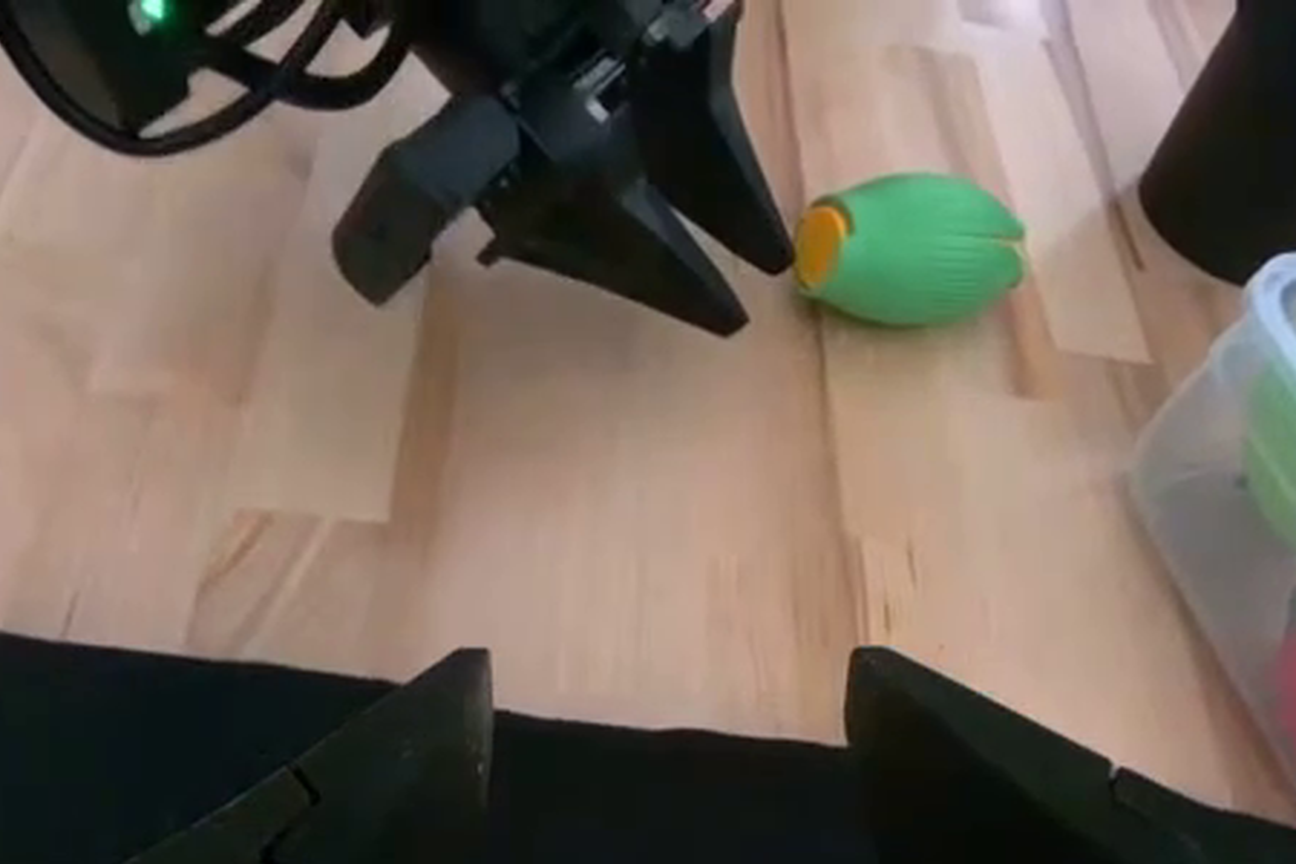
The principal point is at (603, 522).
Input: Relative to the camera, what is the 3D location of the light green toy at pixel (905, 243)? Give three values in cm along the axes x right, y forward, z up.
Output: 10.1, 30.7, 9.3
